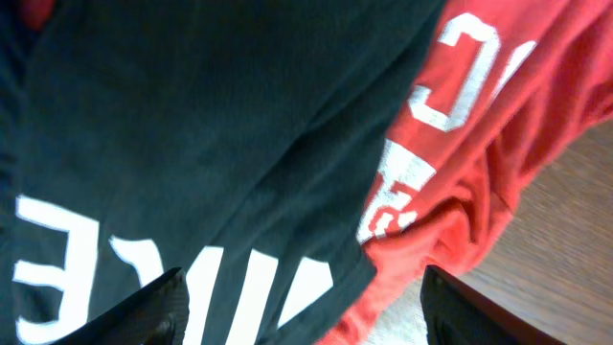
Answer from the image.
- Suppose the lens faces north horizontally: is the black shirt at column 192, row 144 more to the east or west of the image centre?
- West.
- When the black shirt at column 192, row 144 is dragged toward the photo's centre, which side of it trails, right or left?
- Left.
